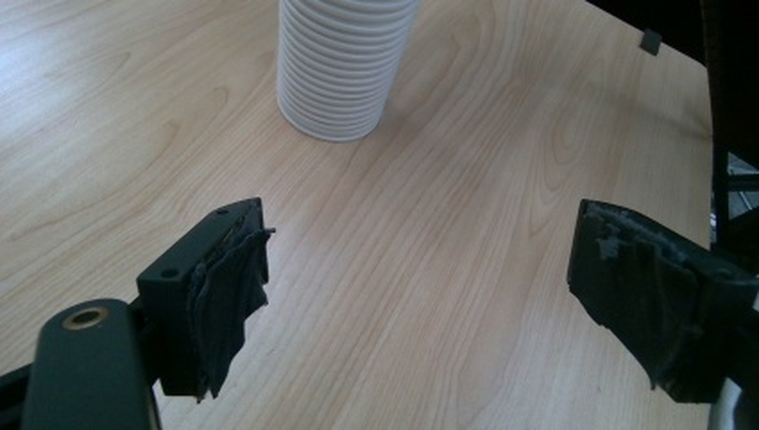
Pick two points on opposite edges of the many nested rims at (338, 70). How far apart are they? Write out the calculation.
Real span ≈ 6.9 cm
Edge pixels: (278, 70), (396, 70)
Span in pixels = 396 − 278 = 118 px
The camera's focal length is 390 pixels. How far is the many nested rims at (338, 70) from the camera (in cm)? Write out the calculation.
Depth = focal length × real span ÷ span in pixels = 390 × 6.9 ÷ 118 = 22.8 cm
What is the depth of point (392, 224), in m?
0.232
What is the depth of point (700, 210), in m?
0.306
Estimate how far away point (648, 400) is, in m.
0.213
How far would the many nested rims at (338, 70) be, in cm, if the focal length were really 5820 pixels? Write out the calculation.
Depth = focal length × real span ÷ span in pixels = 5820 × 6.9 ÷ 118 = 340.3 cm
